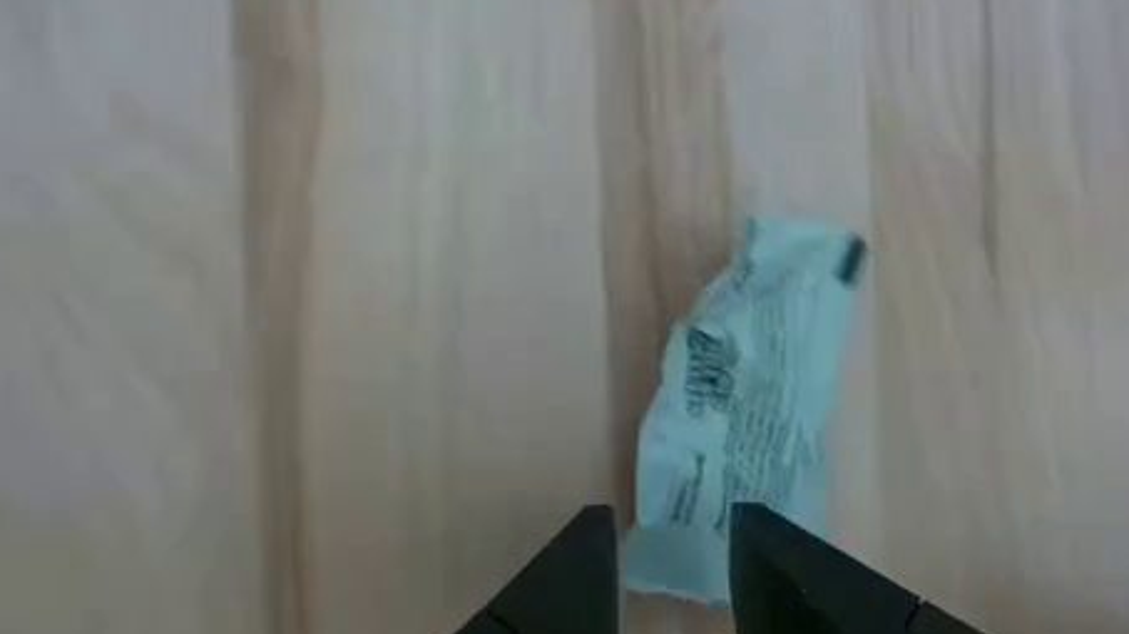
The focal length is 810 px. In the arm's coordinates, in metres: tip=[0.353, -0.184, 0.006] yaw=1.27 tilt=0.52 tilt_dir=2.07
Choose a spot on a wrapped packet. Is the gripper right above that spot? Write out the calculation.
Wrapped packet: at (749, 406)
Spot straight below the gripper: (664, 528)
Offset right in the image ≈ 0.013 m
Offset up in the image ≈ 0.016 m
Image right, in the arm's axes = (cos(yaw), sin(yaw)) = (cos(1.27), sin(1.27)) = (0.296, 0.955)
Image up, in the arm's axes = (-sin(yaw), cos(yaw)) = (-0.955, 0.296)
Move = offset right × image right + offset up × image up = 0.013 × (0.296, 0.955) + 0.016 × (-0.955, 0.296) = (-0.011, 0.017) m
New position = tip + move = (0.353, -0.184) + (-0.011, 0.017) = (0.342, -0.167) m
Length of the move = √((-0.011)² + 0.017²) = 0.02025 m
Lined up (within 0.02 m)? 0.02025 ≥ 0.02, so no
